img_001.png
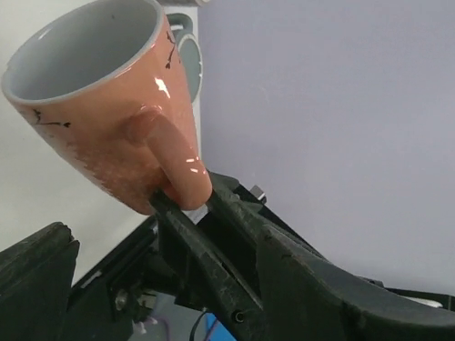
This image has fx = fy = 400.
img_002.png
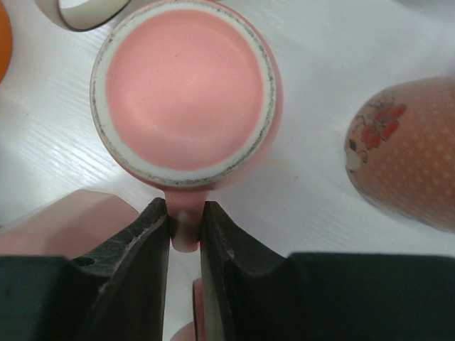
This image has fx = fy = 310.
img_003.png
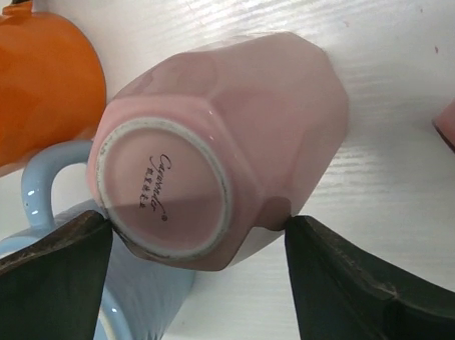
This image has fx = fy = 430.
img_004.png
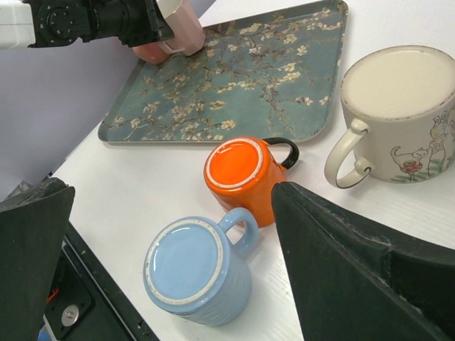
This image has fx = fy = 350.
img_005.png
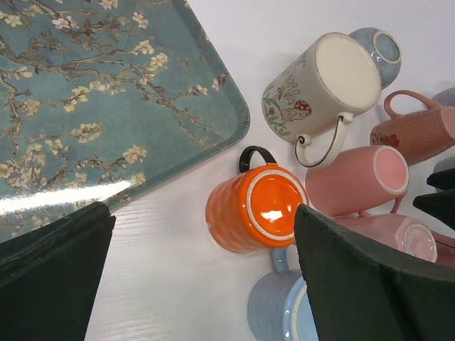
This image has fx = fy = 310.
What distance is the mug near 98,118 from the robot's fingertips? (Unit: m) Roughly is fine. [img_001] 0.05 metres.
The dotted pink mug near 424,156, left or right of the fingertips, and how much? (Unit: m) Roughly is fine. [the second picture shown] Right 0.10 metres.
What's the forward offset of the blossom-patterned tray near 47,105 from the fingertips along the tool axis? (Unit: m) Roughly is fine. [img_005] 0.17 metres.
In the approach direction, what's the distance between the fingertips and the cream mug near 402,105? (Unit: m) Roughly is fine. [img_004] 0.15 metres.
